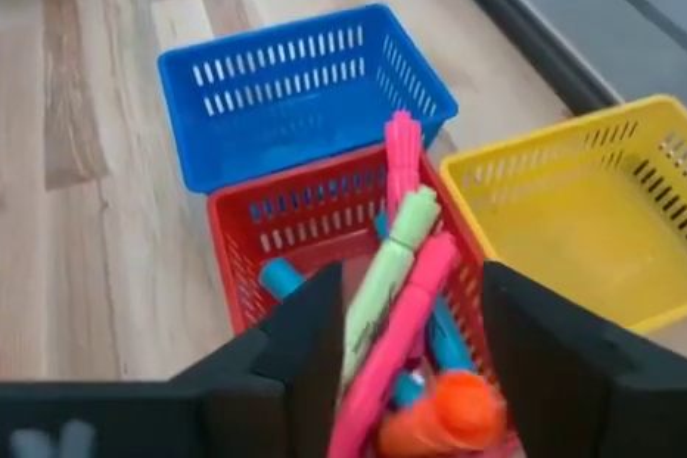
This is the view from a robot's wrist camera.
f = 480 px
I need the blue bin at [285, 92] at the yellow bin at [612, 202]. Do I move it left or right in the picture?
A. right B. left
-> A
Looking from the yellow bin at [612, 202] in the image, is the blue bin at [285, 92] up or down?
A. down B. up
-> B
